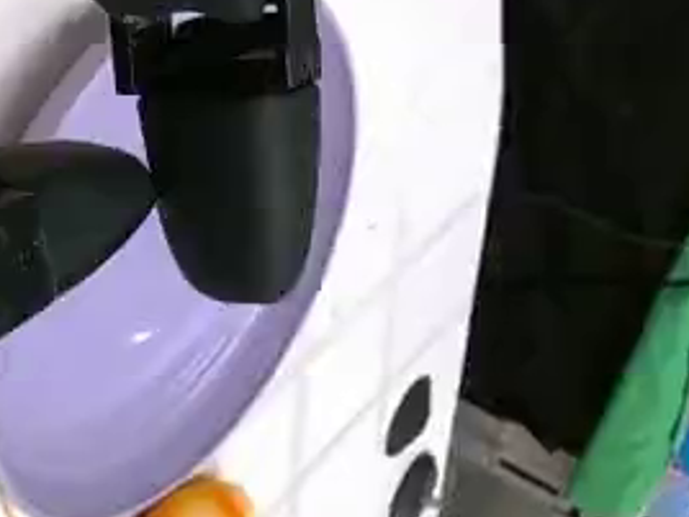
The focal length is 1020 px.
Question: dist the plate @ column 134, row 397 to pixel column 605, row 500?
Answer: ~0.774m.

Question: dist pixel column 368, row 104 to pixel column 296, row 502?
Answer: ~0.227m.

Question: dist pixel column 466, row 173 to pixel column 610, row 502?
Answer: ~0.553m.

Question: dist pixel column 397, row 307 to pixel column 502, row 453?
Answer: ~0.556m.

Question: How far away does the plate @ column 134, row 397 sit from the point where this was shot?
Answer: ~0.385m.

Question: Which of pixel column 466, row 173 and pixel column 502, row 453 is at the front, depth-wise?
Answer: Pixel column 466, row 173.

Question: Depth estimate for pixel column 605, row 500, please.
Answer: ~1.065m.

